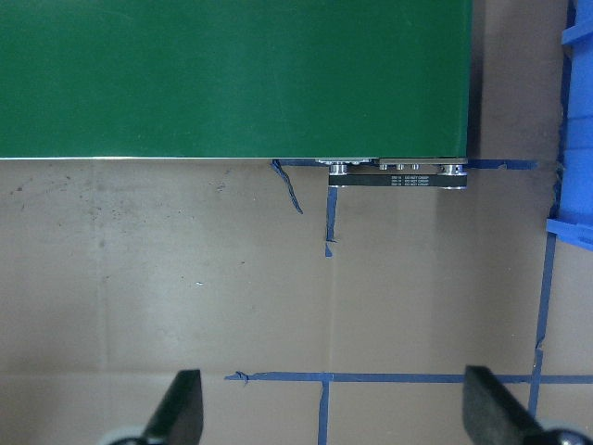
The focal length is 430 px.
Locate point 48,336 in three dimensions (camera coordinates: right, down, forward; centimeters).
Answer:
(-27.7, 12.7, 47.6)

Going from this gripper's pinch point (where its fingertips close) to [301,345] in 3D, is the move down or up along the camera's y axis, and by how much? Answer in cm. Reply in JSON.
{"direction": "down", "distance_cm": 7.8}

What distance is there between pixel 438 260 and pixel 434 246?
1.7cm

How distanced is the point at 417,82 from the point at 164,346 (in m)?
0.376

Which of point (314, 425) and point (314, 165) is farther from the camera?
point (314, 425)

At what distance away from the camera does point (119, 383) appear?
483 millimetres

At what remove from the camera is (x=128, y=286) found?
46.8cm

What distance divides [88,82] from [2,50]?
7.9 centimetres

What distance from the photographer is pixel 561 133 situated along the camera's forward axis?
0.447 m

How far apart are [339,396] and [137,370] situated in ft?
0.749

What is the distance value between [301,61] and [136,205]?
0.228 metres

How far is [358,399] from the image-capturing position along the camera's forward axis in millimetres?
487

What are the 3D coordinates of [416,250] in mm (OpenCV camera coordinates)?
(127, 30, 464)

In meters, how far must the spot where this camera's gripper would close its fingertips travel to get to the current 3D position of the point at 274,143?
0.254

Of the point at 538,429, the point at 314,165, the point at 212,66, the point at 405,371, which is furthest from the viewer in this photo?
the point at 405,371

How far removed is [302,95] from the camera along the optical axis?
0.374 metres

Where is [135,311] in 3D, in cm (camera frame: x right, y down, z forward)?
(-17.8, 9.7, 47.2)

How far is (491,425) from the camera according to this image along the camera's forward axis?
0.123 m

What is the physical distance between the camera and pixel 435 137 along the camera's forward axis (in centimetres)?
37.7

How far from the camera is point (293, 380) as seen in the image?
483 millimetres

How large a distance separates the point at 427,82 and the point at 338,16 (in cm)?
9.5

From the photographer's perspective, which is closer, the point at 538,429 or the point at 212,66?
the point at 538,429

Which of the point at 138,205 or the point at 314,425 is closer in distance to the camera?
the point at 138,205

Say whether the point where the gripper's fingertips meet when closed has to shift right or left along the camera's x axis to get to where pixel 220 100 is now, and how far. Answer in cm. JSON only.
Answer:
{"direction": "left", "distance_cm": 7.9}

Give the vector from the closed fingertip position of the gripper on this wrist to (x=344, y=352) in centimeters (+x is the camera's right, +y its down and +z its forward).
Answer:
(3.9, 8.7, 31.9)

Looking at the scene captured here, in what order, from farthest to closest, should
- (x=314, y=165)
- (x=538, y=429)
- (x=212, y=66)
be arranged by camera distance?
(x=314, y=165) → (x=212, y=66) → (x=538, y=429)

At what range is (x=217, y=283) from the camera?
18.43 inches
